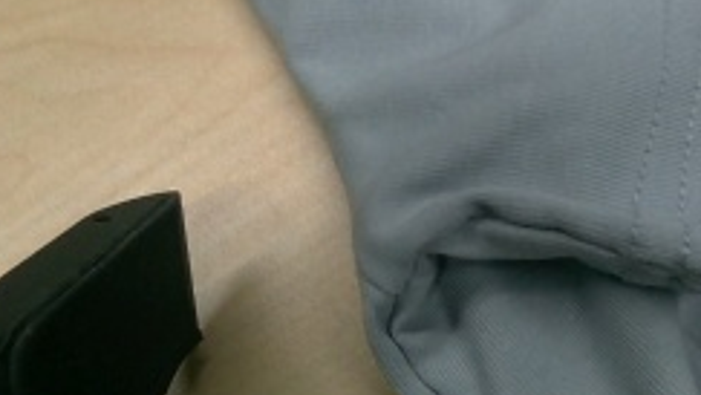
- Given point (148,350) and point (194,197), return the one farther from the camera.
- Point (194,197)
- Who's farther from the camera here, point (82,307) or point (188,105)?
- Point (188,105)
- For my depth test, please say which of point (356,353) and point (139,59) is the farther object.
- Point (139,59)
- From where this photo was taken, how far away is point (636,240)? Round it.
- ~3 inches
- Straight-line distance, point (139,59) to point (636,240)? Round it.
- ~4 inches
